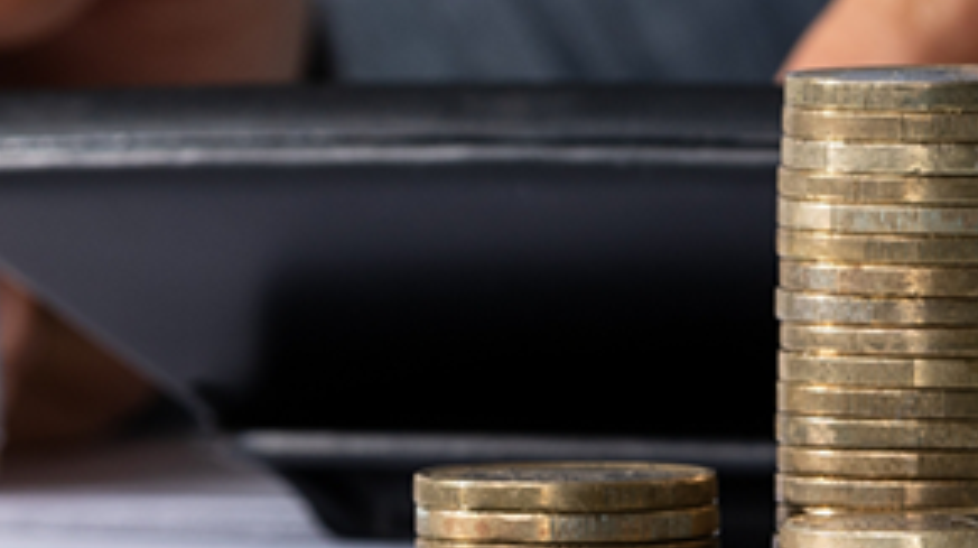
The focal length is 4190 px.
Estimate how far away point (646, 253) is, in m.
0.38
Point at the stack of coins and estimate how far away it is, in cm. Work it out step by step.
Pixel: (929, 290)
Endpoints: (922, 509), (939, 68)
Size in the image = √((939 - 922)² + (509 - 68)²) = 441 px
Real size ≈ 3.5 cm
Depth = focal length · real size / size in the image = 4190 · 3.5 / 441 = 33.3 cm
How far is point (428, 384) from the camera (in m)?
0.41
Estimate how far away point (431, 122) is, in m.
0.38
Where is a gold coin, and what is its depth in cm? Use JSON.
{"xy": [935, 89], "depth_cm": 32.9}
